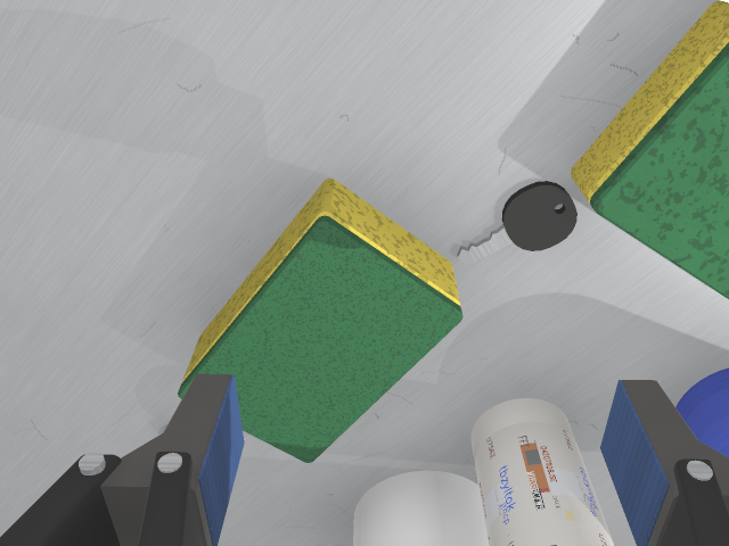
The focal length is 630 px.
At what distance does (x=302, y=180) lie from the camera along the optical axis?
231 millimetres

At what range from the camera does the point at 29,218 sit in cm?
24.1

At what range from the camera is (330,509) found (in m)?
0.33

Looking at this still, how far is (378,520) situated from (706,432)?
0.496ft

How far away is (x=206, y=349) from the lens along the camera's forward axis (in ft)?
0.77

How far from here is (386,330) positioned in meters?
0.22

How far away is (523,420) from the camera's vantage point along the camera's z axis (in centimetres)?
27.4

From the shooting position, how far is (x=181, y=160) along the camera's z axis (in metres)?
0.23

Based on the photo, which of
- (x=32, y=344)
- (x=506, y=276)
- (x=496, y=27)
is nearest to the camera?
(x=496, y=27)

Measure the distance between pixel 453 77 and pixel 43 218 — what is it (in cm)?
16.1

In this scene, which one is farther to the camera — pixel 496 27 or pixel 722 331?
pixel 722 331

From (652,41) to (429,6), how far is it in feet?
0.24

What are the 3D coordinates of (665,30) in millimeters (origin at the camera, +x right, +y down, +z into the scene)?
(98, -79, 201)

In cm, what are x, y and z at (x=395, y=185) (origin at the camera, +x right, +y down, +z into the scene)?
(1.2, -3.2, 23.1)

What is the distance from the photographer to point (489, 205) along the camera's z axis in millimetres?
235

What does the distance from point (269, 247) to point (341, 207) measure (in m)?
0.04

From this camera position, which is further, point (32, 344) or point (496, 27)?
point (32, 344)
